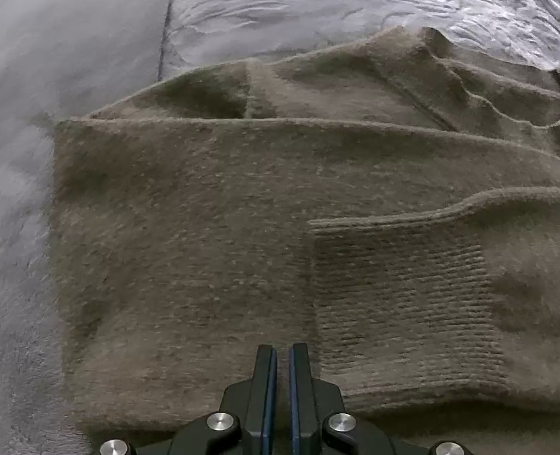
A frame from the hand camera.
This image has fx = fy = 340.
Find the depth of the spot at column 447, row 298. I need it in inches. 4.8 in
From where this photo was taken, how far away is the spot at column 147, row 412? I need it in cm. 10.5 cm
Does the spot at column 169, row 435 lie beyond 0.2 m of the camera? nope
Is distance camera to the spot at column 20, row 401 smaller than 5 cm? nope
